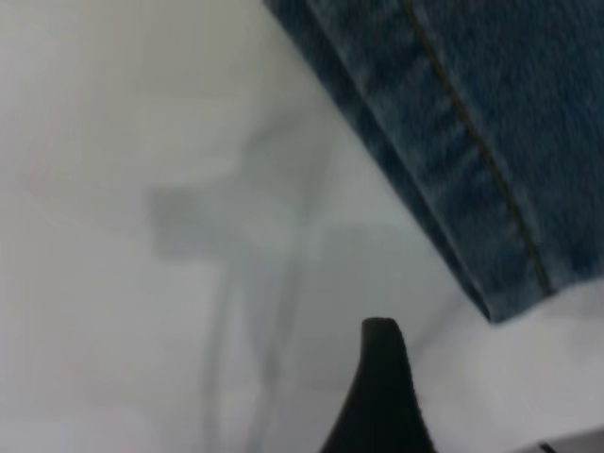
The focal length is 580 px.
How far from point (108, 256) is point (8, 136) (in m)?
0.053

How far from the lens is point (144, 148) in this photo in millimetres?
192

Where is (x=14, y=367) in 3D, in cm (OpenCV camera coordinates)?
(-11.9, 5.4, 23.6)

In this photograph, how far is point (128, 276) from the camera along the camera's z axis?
0.723ft

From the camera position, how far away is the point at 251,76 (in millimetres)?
180

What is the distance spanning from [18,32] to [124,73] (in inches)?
1.30

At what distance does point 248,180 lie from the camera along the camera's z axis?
0.639 ft

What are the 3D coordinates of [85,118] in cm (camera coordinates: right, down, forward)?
(-7.3, -3.8, 19.0)

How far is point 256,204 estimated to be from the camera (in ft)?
0.651

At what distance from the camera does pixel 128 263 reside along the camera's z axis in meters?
0.218

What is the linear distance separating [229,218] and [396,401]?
120 millimetres

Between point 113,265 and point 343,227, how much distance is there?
0.088 meters

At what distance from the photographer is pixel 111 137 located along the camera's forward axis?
192mm

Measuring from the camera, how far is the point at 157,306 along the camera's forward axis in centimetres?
22.6

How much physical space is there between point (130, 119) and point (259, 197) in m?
0.049

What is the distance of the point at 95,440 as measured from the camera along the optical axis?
0.830ft

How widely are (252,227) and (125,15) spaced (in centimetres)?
7.8

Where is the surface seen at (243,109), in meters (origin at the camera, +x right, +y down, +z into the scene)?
(-0.021, -0.040, 0.184)
